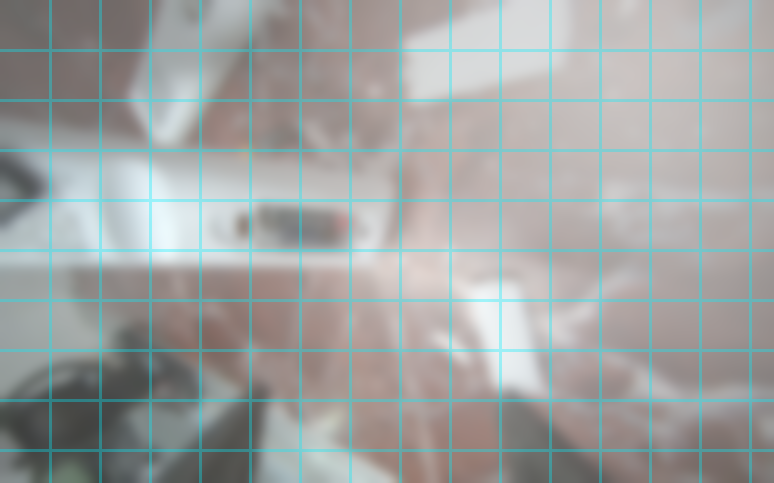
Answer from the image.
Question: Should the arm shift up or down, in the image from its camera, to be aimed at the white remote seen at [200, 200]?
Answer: up

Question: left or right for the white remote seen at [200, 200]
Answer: left

